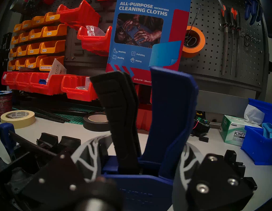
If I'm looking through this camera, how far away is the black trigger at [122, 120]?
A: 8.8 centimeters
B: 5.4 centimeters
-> A
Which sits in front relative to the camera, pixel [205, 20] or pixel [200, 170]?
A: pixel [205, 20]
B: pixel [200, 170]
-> B
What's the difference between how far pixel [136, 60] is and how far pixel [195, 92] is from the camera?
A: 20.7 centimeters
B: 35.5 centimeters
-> A
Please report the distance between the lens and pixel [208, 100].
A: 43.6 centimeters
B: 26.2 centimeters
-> A
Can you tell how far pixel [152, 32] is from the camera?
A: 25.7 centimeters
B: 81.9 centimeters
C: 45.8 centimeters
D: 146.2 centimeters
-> A
